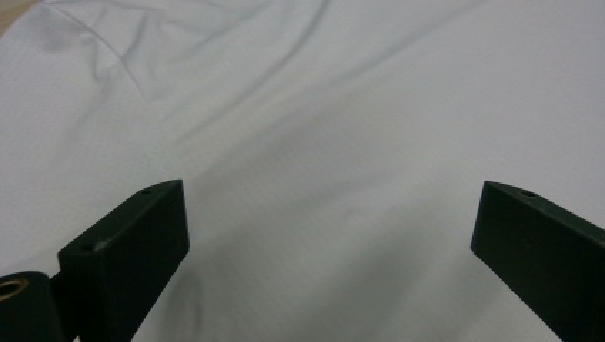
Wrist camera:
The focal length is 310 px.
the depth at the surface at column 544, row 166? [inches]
Around 7.3 inches
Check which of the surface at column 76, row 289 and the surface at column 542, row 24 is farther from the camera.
The surface at column 542, row 24
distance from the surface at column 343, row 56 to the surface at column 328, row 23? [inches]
Around 1.3 inches
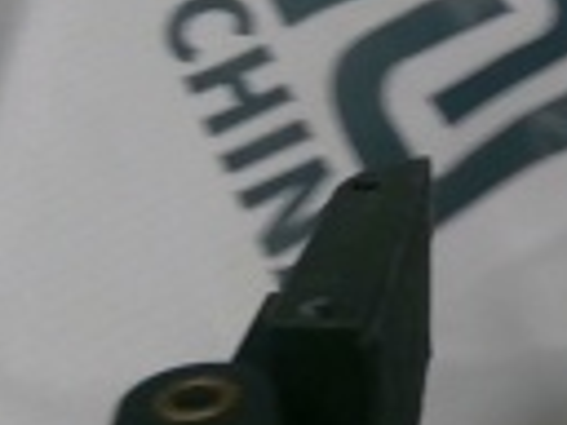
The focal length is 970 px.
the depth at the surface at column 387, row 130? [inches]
Around 7.0 inches
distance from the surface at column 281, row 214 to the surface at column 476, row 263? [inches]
Around 1.4 inches
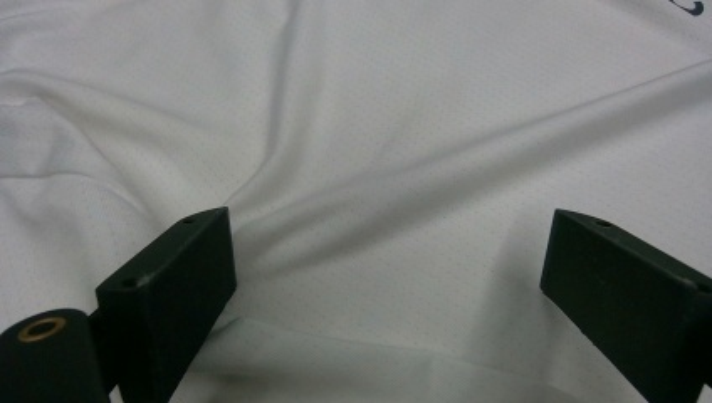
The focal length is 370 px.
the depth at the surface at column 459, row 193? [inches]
Around 5.0 inches
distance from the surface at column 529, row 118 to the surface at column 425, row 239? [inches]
Around 2.5 inches
